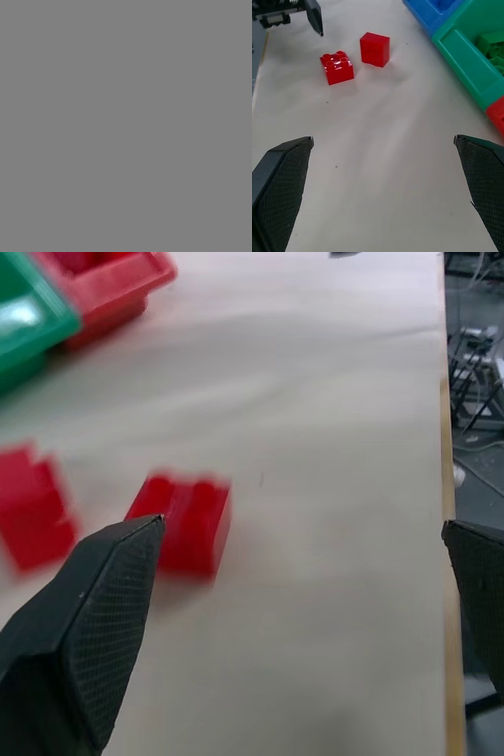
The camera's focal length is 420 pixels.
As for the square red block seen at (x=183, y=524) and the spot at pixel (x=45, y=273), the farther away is the spot at pixel (x=45, y=273).
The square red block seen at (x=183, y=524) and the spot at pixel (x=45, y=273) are twenty centimetres apart.
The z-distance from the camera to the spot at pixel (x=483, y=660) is eight centimetres.
